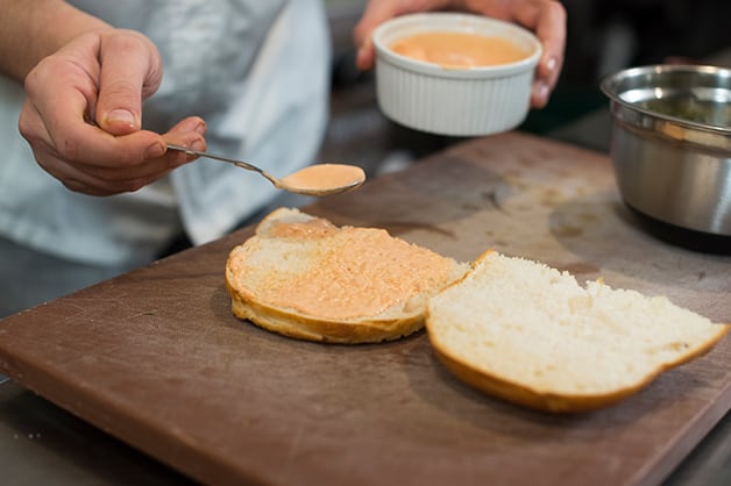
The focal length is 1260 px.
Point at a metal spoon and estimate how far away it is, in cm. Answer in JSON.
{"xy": [300, 178], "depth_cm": 61.2}
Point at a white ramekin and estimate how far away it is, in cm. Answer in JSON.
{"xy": [453, 85], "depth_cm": 66.7}
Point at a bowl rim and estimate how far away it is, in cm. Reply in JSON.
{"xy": [449, 27], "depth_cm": 72.5}
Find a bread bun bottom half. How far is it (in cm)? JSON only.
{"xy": [559, 335], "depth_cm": 53.2}
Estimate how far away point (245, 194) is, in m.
0.808
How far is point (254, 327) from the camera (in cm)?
56.3
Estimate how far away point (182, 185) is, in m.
0.755
